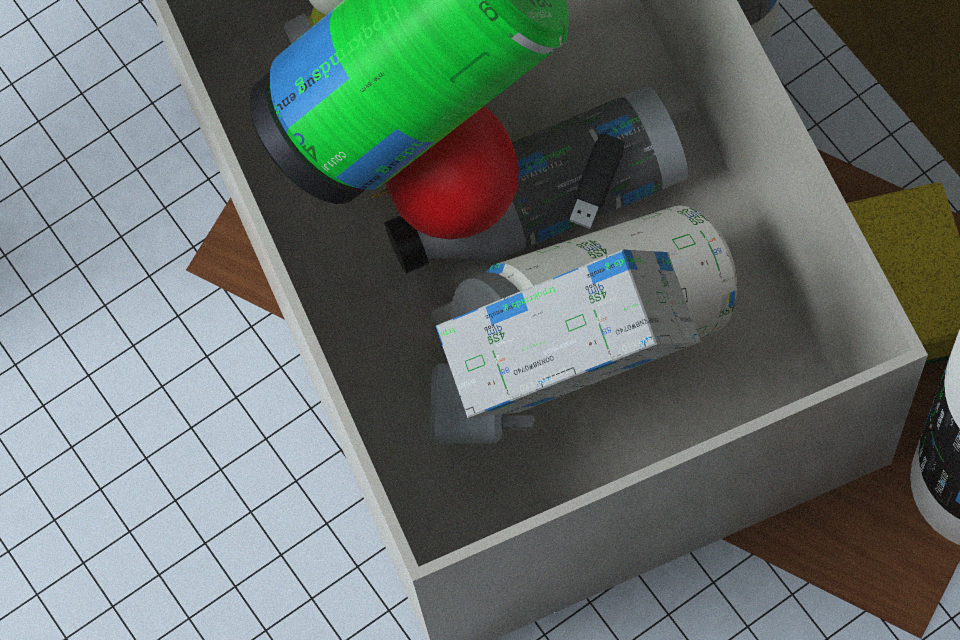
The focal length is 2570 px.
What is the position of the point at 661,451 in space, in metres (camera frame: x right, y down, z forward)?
(0.096, 0.069, 1.353)

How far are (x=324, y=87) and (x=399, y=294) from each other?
0.197 meters

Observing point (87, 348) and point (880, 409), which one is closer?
point (880, 409)

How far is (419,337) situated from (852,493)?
24.5cm

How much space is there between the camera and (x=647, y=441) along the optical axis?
4.445 feet

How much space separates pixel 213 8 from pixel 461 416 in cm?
28.1

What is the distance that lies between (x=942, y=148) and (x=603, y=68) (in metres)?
0.735

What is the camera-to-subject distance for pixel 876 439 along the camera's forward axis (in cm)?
128.9

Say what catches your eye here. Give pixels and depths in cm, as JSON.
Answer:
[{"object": "bottle", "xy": [559, 179], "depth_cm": 135.3}, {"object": "jar", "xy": [392, 84], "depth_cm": 120.8}]

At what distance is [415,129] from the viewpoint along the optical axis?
1225 mm

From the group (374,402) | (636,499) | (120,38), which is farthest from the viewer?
(120,38)

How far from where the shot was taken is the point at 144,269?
4.619 feet

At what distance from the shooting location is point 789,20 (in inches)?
56.72

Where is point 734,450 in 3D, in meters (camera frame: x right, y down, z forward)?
(0.118, 0.061, 1.195)

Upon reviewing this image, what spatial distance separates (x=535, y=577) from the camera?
124.8cm

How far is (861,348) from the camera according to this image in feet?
4.211

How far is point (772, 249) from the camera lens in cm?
138.4

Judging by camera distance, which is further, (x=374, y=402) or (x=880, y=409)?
(x=374, y=402)
